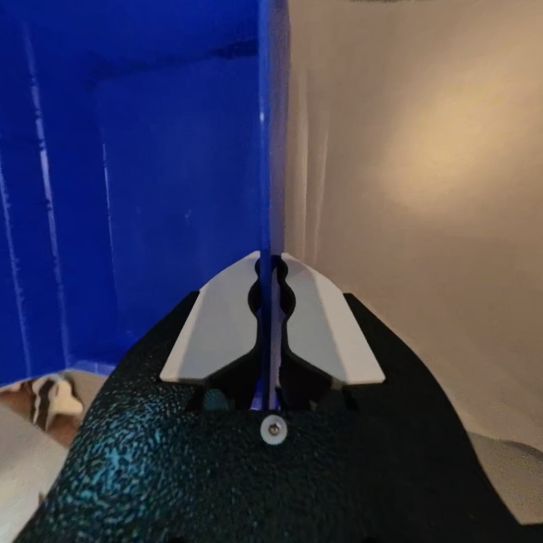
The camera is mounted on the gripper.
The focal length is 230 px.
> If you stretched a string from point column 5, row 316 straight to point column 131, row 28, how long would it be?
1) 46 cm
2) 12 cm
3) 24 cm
3
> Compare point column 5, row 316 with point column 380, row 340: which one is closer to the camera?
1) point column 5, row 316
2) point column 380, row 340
2
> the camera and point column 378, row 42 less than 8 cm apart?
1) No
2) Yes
1
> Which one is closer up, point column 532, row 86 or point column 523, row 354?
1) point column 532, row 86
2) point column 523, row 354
1
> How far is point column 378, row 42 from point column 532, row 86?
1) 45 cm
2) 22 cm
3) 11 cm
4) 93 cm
3
